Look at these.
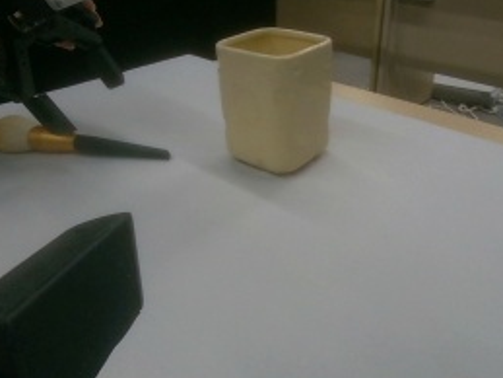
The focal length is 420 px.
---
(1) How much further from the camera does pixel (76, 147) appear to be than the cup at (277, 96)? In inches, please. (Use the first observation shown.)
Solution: 3.7
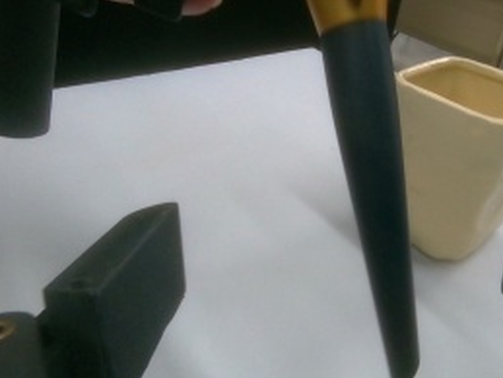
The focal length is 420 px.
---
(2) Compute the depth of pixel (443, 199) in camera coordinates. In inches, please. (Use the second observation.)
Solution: 9.4
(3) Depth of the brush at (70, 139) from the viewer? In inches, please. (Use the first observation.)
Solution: 17.0
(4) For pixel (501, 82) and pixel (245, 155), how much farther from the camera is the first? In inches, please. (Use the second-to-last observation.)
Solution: 40.4
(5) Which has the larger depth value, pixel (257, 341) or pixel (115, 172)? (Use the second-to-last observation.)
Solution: pixel (115, 172)
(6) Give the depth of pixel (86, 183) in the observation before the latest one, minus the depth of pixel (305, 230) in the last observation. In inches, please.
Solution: 3.9
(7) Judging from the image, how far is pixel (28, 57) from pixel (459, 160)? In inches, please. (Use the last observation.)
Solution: 8.0
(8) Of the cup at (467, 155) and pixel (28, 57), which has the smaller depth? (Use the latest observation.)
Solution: pixel (28, 57)
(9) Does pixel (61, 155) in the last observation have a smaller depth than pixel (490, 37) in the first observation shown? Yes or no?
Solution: yes
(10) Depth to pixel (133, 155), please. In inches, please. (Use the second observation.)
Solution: 14.5
